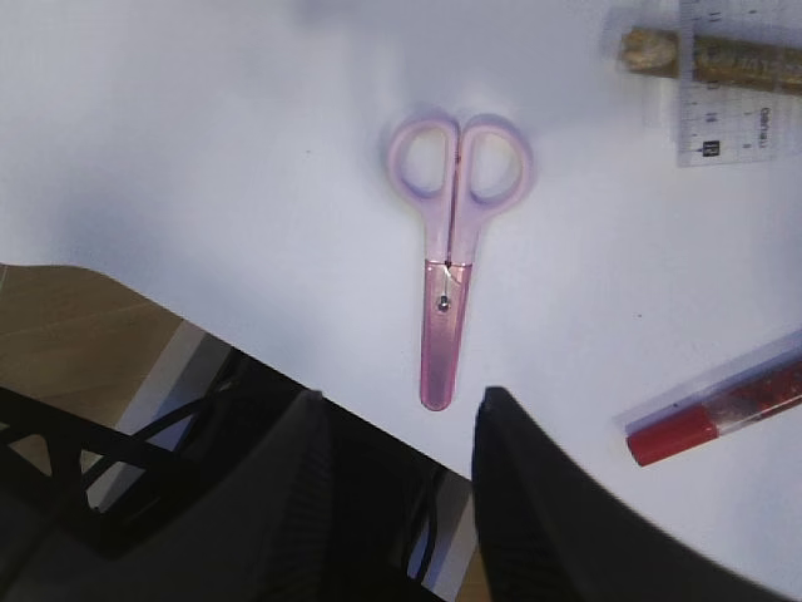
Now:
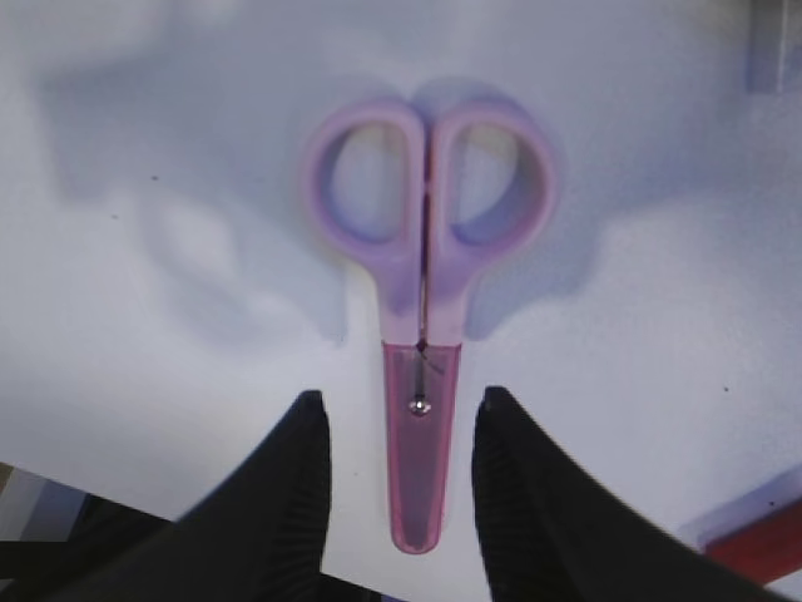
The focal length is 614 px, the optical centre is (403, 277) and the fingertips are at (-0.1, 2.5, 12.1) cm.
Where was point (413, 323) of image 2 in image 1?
[443, 248]
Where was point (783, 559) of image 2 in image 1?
[690, 441]
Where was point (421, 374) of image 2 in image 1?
[446, 283]
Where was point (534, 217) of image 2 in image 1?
[517, 190]
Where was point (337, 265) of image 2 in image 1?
[401, 209]
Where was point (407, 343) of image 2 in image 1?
[439, 261]
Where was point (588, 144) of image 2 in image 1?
[549, 150]
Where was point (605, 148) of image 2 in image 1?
[559, 152]
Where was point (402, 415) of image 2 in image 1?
[433, 310]
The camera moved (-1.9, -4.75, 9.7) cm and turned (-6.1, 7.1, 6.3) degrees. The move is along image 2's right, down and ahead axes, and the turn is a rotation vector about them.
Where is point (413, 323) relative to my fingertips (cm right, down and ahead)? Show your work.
Same point in image 1: (443, 248)
Lens distortion: small
Corrected for the turn = (443, 248) rotated by (6.1, -7.1, -6.3) degrees = (360, 182)
Disparity in y = 182 − 323 = -141 px
Pixels from centre = 182 − 277 = -95 px
Depth = (focal length × move down − pixels from centre × move ahead) ÷ disparity = (614 × (-4.75) − (-95) × 9.7) ÷ (-141) = (-2916.5 − (-921.5)) ÷ (-141) = -1995 ÷ (-141) = 14.1 cm
Right of the camera = (x − centre x) × depth ÷ focal length = (413 − 403) × 14.1 ÷ 614 = 0.2 cm
Down from the camera = (y − centre y) × depth ÷ focal length = (323 − 277) × 14.1 ÷ 614 = 1.1 cm
From the fingertips = (right, down, depth) − fingertips = (0.2, 1.1, 14.1) − (-0.1, 2.5, 12.1) = (0.3, -1.4, 2.0) cm
Is that point where the fingertips would close? no
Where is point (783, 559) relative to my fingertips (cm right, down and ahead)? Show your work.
Same point in image 1: (690, 441)
Lens distortion: small
Corrected for the turn = (690, 441) rotated by (6.1, -7.1, -6.3) degrees = (609, 341)
Disparity in y = 341 − 559 = -218 px
Pixels from centre = 341 − 277 = 64 px
Depth = (focal length × move down − pixels from centre × move ahead) ÷ disparity = (614 × (-4.75) − 64 × 9.7) ÷ (-218) = (-2916.5 − 620.8) ÷ (-218) = -3537.3 ÷ (-218) = 16.2 cm
Right of the camera = (x − centre x) × depth ÷ focal length = (783 − 403) × 16.2 ÷ 614 = 10.0 cm
Down from the camera = (y − centre y) × depth ÷ focal length = (559 − 277) × 16.2 ÷ 614 = 7.4 cm
From the fingertips = (right, down, depth) − fingertips = (10.0, 7.4, 16.2) − (-0.1, 2.5, 12.1) = (10.1, 4.9, 4.1) cm
Is that point where the fingertips would close? no
